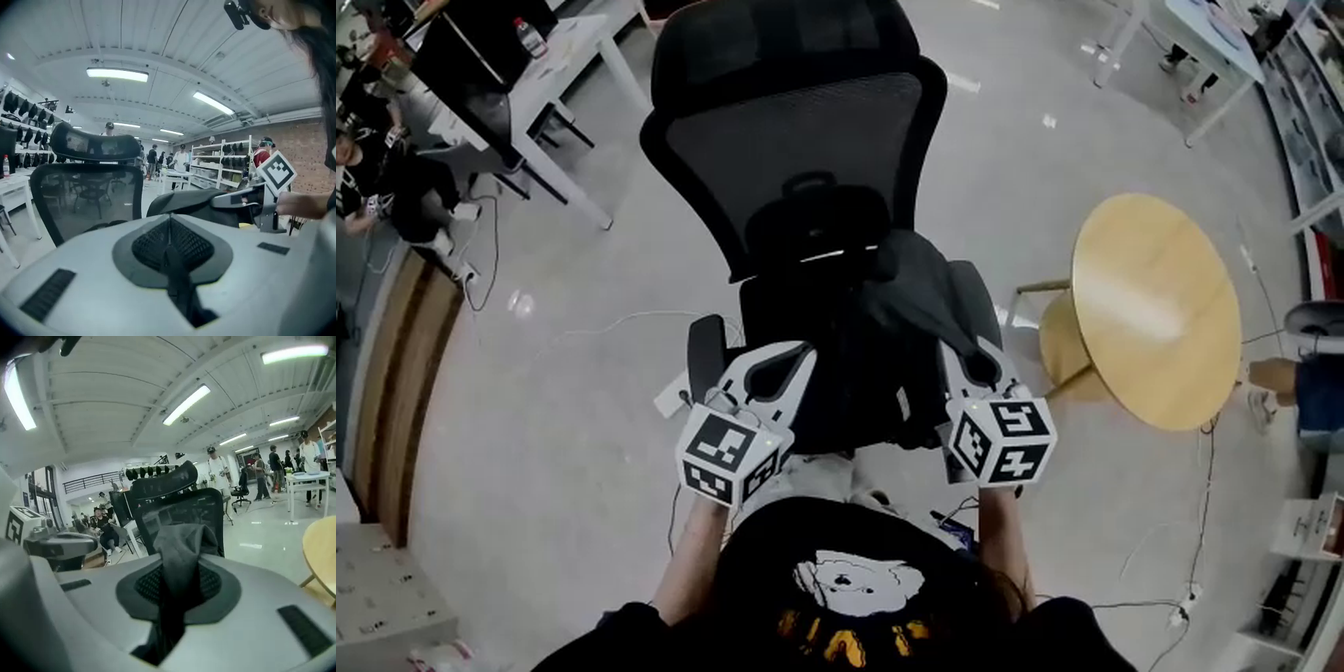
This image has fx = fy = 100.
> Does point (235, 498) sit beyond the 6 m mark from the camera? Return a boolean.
false
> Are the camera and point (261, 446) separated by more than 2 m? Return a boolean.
true
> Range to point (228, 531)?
roughly 1.65 m
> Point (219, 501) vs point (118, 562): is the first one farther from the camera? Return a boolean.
false
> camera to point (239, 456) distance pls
roughly 3.86 m
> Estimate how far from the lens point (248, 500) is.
roughly 2.46 m
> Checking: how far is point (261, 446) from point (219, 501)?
roughly 5.83 m
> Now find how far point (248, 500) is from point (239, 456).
roughly 2.88 m
